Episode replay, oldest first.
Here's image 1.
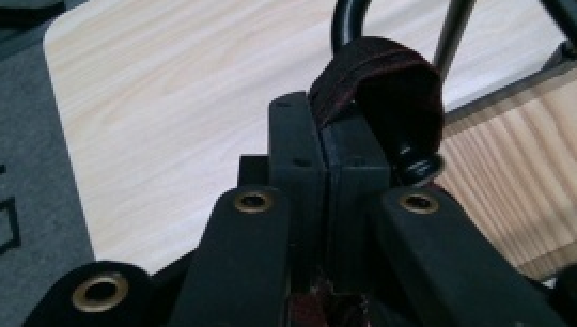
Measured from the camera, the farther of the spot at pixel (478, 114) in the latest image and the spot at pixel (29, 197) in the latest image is the spot at pixel (29, 197) in the latest image.
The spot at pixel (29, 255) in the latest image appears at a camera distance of 39.9 inches.
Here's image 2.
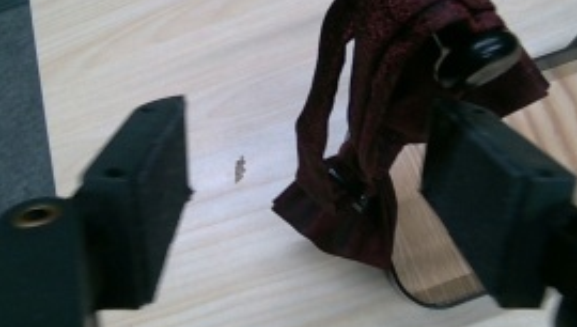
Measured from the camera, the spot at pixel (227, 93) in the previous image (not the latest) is 12.8 inches away.
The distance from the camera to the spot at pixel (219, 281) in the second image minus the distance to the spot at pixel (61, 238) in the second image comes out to 7.4 inches.
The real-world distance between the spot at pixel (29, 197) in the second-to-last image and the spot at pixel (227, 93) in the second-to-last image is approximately 36.3 inches.
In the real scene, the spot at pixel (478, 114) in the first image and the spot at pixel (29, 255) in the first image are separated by 40.6 inches, point to point.
